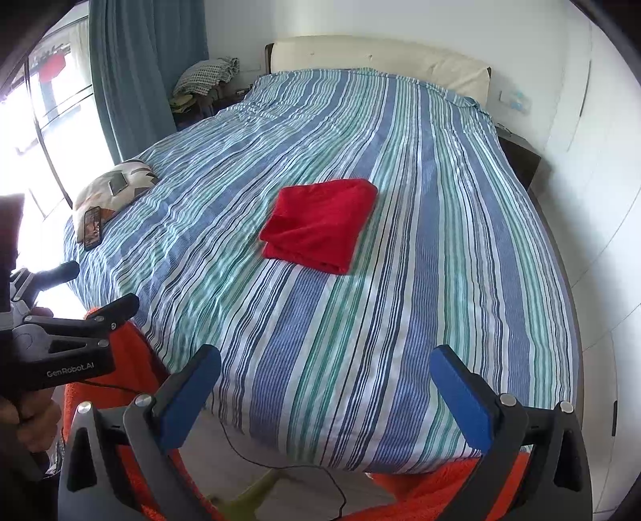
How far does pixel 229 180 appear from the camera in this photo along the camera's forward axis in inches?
25.69

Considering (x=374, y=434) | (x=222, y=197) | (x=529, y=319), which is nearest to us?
(x=374, y=434)

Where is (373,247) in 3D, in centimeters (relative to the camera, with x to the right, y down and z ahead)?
(10.0, -5.6, 47.0)

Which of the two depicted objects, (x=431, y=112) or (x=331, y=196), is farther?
(x=431, y=112)

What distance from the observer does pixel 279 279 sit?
429mm

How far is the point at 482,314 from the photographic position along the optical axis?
377mm

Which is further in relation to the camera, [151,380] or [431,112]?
[431,112]

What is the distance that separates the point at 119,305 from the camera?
129 mm

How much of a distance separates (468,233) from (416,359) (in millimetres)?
340

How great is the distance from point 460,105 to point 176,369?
182.3cm

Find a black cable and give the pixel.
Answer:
(280, 468)

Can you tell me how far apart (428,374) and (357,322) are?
138 mm

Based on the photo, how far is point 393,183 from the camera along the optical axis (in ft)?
2.003

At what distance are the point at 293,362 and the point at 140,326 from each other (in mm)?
328

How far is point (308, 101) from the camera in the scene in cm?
119.6

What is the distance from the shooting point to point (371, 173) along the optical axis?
0.646 m

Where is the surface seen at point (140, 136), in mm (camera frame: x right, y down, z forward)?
(-1416, -1088, 1285)

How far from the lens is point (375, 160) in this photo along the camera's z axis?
27.76 inches
